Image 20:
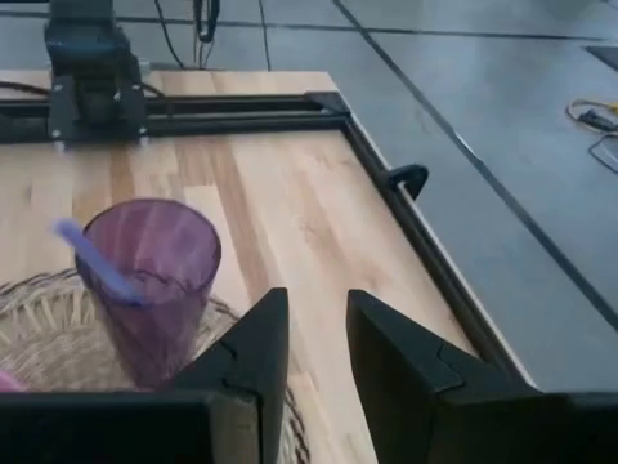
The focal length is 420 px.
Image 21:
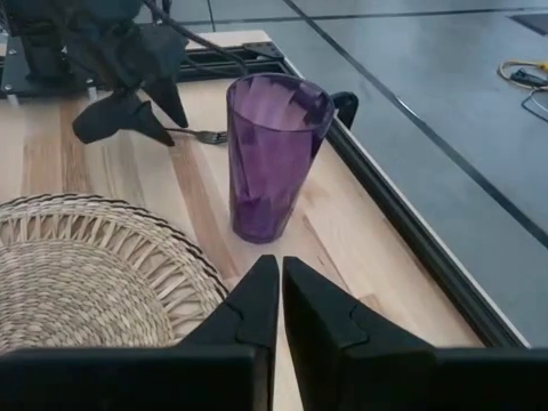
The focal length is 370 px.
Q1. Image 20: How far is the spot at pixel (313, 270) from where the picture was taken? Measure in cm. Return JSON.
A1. {"estimate_cm": 47.7}

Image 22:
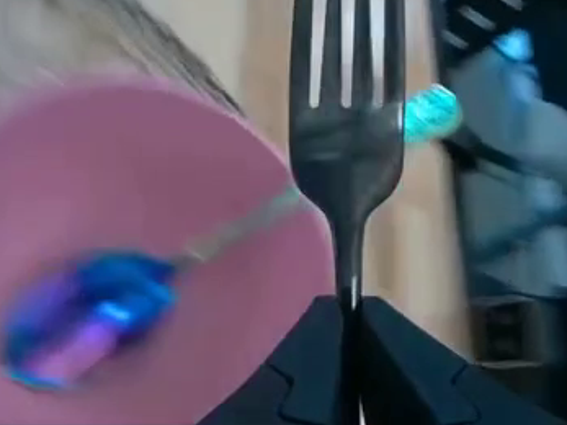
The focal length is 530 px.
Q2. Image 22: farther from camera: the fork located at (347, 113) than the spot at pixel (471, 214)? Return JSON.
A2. {"estimate": false}

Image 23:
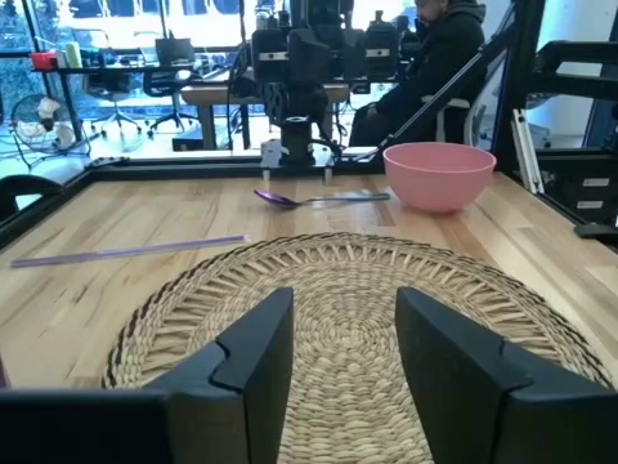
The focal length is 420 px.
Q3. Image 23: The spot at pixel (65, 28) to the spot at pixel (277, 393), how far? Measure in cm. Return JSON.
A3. {"estimate_cm": 521.7}

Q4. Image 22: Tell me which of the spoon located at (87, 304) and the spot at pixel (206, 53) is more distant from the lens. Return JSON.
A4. {"estimate": "spot at pixel (206, 53)"}

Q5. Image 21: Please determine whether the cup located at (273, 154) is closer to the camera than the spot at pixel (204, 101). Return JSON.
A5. {"estimate": true}

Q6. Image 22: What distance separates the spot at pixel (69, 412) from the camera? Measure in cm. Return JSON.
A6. {"estimate_cm": 20.5}

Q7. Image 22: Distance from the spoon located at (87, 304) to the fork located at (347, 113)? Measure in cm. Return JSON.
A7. {"estimate_cm": 15.5}

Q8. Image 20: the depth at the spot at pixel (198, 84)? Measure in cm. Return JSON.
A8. {"estimate_cm": 66.4}

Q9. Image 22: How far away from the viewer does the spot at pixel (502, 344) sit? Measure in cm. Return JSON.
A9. {"estimate_cm": 37.4}

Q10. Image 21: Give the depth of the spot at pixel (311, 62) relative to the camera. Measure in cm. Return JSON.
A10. {"estimate_cm": 262.7}

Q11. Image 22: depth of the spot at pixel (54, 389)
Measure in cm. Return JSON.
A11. {"estimate_cm": 20.8}

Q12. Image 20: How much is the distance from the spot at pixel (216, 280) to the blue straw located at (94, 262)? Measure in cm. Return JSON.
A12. {"estimate_cm": 20.9}

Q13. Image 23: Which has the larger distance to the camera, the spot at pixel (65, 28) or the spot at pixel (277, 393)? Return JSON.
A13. {"estimate": "spot at pixel (65, 28)"}

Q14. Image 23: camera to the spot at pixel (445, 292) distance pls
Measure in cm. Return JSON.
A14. {"estimate_cm": 40.5}

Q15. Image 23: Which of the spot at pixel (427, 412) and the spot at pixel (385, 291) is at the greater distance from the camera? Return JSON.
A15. {"estimate": "spot at pixel (385, 291)"}

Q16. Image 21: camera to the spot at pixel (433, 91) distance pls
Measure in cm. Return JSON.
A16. {"estimate_cm": 256.7}

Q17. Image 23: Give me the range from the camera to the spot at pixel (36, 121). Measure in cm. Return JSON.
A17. {"estimate_cm": 430.5}

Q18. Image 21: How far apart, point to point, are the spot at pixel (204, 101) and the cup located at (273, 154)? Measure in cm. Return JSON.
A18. {"estimate_cm": 30.8}

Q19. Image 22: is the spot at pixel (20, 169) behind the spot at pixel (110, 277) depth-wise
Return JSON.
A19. {"estimate": false}

